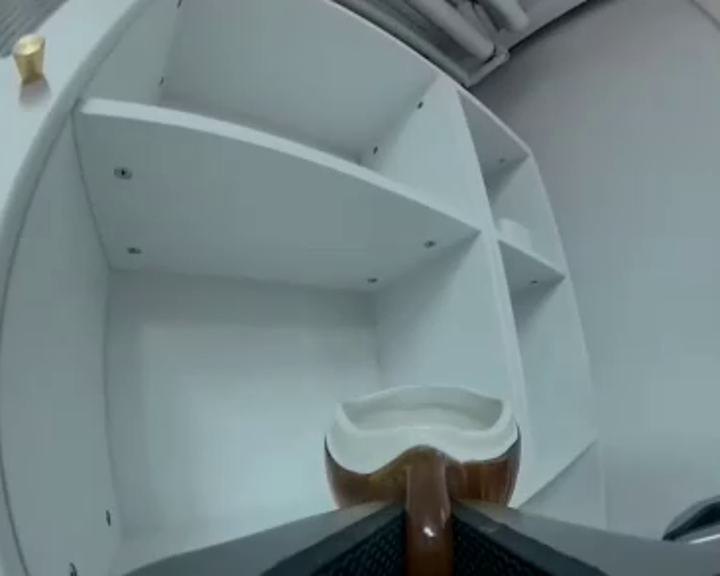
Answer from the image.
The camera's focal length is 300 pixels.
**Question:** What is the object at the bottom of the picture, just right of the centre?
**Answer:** A brown and white mug

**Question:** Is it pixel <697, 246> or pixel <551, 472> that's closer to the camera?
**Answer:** Pixel <551, 472>.

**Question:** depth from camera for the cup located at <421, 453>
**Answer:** Around 99 mm.

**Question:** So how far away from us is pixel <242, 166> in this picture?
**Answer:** Around 240 mm.

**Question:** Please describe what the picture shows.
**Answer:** A gripper holds a brown and white mug in front of a mostly empty white shelving unit, with a small gold-coloured object at the upper left and a plain grey wall to the right.

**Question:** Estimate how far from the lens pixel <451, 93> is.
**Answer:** Around 470 mm.

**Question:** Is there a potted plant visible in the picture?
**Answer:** No, there is not.

